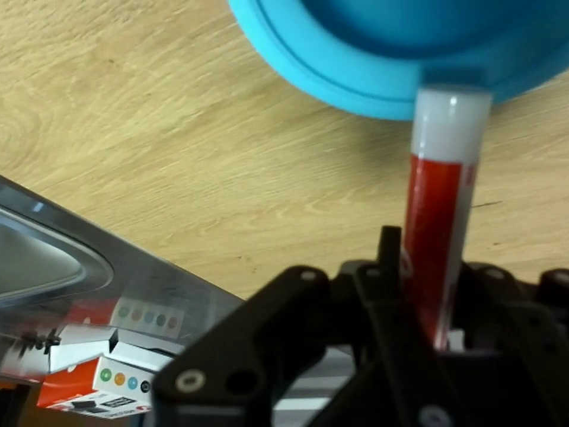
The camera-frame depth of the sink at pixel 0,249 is 17.2 inches.
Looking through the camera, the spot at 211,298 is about 20.4 inches away.
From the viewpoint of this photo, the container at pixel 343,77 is 5.1 inches away.
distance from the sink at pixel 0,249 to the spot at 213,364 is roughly 16.9 inches
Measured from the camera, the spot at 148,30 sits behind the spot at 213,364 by 4.4 inches.
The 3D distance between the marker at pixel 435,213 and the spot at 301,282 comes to 1.7 inches.
